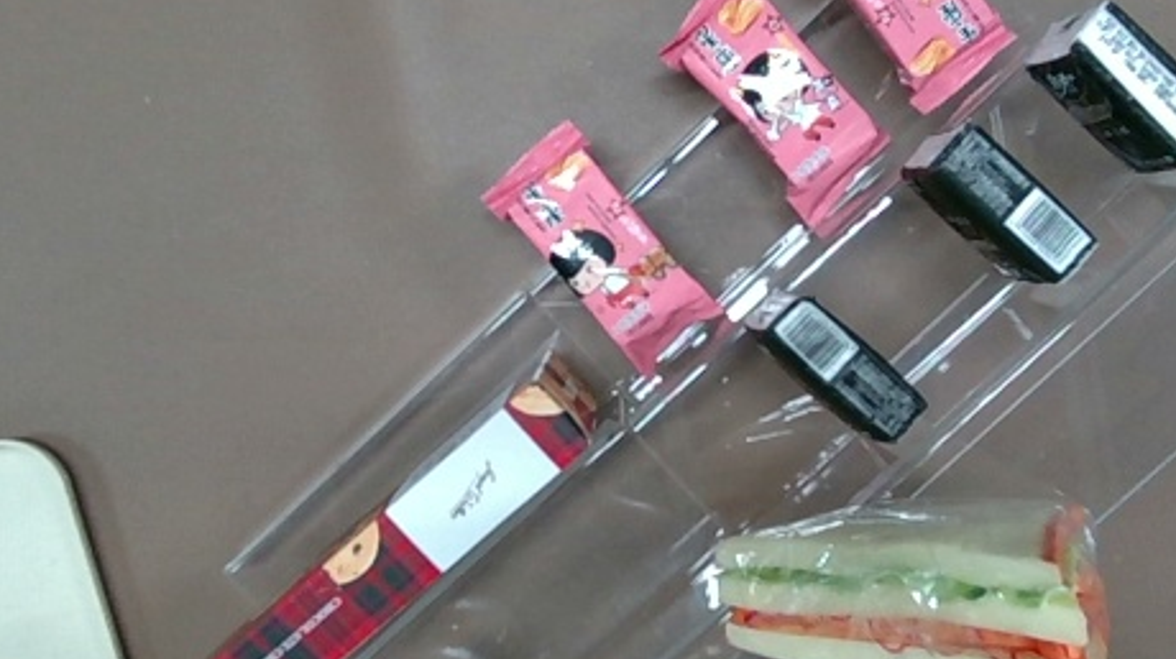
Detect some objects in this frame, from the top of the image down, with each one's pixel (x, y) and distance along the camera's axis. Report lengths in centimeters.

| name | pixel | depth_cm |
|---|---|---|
| small black box | [977, 187] | 39.7 |
| pink snack packet | [586, 228] | 47.8 |
| small black box | [811, 343] | 40.5 |

